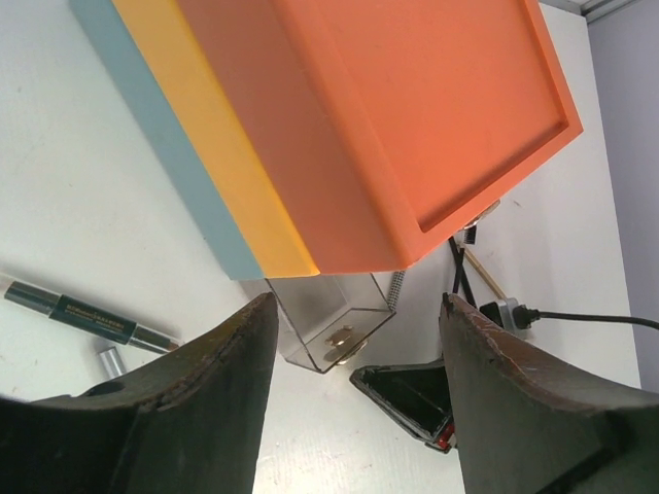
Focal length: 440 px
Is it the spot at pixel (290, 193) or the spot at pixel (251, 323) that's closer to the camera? the spot at pixel (251, 323)
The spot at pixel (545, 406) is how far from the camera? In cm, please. ~6.0 cm
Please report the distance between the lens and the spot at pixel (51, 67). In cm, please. ~31.1 cm
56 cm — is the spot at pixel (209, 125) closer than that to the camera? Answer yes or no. yes
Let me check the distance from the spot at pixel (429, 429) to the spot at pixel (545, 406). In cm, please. ~32.0 cm
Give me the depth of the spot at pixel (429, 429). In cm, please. ~35.0 cm
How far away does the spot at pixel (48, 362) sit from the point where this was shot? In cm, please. ~29.6 cm
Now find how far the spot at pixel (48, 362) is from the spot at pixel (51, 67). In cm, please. ~19.7 cm
